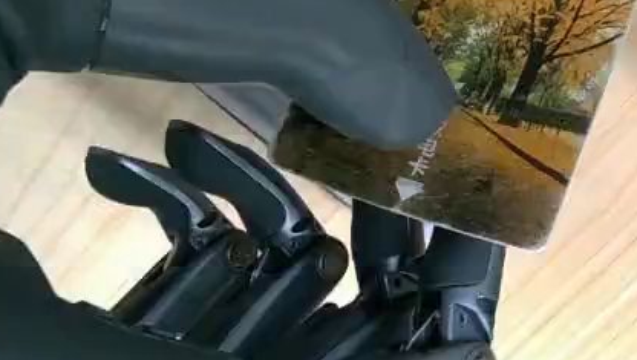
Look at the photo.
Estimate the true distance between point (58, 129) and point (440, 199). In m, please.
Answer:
0.133 m
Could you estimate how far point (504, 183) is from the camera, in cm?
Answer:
12.1 cm.
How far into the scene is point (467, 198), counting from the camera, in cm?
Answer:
12.3 cm.
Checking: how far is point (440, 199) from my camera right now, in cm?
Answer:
About 12.4 cm from the camera.
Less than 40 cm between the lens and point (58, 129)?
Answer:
Yes
